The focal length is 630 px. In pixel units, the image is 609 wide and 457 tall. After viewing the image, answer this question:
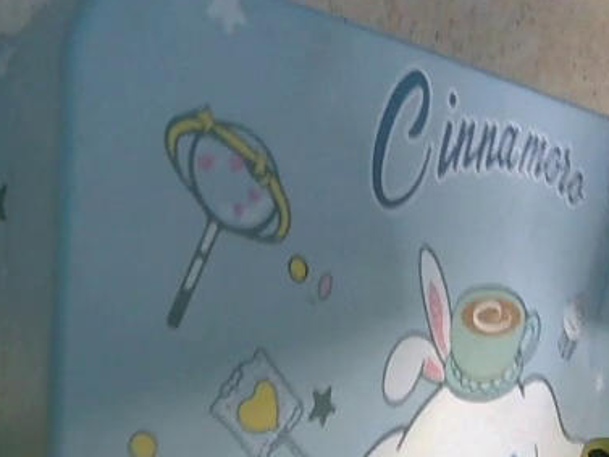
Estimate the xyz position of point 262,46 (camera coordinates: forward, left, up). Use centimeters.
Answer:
(8.1, 0.5, 2.3)

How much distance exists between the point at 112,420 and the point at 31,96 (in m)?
0.039

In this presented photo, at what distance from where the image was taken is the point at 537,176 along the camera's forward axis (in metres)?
0.134

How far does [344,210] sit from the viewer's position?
94 mm

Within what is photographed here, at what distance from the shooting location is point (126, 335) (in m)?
0.070

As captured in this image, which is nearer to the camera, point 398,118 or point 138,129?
point 138,129

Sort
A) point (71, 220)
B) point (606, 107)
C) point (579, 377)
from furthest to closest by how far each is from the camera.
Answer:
point (606, 107) > point (579, 377) > point (71, 220)

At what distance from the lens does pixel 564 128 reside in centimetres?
14.2

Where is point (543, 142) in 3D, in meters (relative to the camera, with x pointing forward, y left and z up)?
(0.136, -0.050, 0.018)

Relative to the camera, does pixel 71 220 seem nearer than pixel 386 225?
Yes

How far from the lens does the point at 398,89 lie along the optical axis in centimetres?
10.2

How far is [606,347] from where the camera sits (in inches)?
6.79

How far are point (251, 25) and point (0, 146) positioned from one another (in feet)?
0.118

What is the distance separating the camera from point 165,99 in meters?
0.071

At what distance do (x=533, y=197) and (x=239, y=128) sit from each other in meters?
0.078

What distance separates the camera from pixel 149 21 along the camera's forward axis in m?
0.069

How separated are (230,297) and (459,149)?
5.6 centimetres

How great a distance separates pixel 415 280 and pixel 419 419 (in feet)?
0.083

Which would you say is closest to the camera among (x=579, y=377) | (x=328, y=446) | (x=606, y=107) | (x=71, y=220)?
(x=71, y=220)

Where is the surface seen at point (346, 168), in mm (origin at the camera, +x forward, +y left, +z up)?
(94, -6, 9)

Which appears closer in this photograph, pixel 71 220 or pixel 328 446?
pixel 71 220

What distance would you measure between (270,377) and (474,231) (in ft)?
0.175

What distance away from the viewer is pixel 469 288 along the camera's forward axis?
0.120 meters
